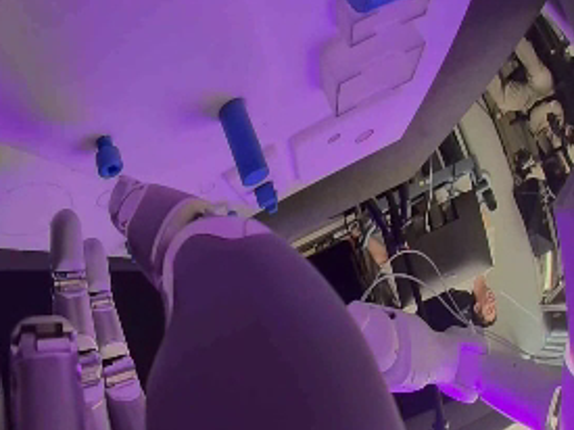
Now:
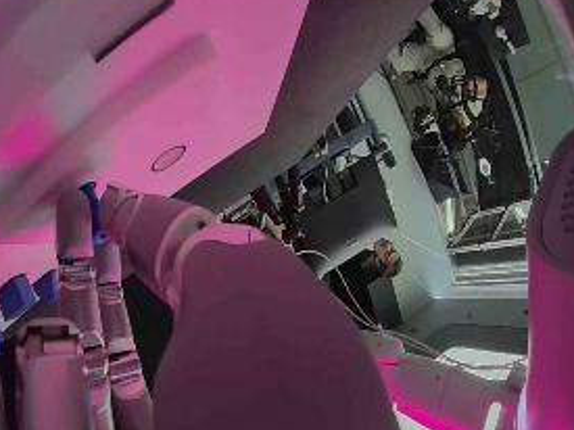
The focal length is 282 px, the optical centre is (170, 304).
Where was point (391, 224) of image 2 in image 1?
[487, 263]
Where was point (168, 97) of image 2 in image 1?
[383, 105]
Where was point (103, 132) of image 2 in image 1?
[359, 111]
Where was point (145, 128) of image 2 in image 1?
[369, 116]
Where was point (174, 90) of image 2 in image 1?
[385, 103]
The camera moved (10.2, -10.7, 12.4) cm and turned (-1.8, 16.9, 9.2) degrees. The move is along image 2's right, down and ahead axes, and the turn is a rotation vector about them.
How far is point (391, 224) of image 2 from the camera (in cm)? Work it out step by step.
Same point in image 1: (487, 263)
Lens distortion: too large to triangulate
Depth: about 118.2 cm
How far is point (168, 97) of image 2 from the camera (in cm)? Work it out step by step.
Same point in image 1: (383, 105)
Lens distortion: too large to triangulate
Depth: about 9.3 cm
